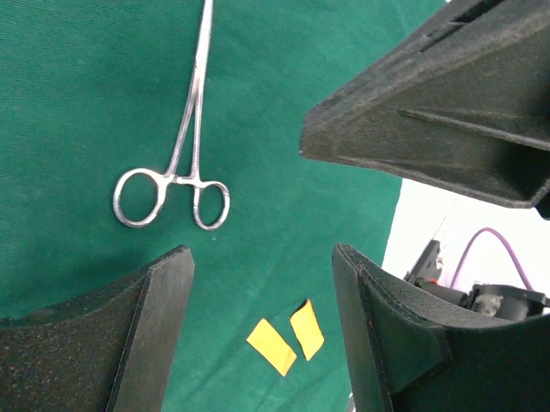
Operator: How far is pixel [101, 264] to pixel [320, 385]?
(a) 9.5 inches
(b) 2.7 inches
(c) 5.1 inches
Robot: a
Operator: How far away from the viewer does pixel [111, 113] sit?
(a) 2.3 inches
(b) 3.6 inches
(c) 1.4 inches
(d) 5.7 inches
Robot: d
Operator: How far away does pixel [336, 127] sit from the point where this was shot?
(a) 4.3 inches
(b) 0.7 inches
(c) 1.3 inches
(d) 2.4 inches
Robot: a
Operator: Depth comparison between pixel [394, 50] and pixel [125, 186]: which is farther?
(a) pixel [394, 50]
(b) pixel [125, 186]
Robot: b
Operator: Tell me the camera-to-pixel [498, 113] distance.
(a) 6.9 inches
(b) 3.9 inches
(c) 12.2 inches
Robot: b
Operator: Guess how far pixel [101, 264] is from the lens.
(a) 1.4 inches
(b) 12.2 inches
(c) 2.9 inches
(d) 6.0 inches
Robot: d
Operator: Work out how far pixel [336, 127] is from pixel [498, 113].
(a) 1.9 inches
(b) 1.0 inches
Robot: a
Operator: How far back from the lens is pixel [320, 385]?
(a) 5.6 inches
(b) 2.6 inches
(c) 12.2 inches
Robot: c
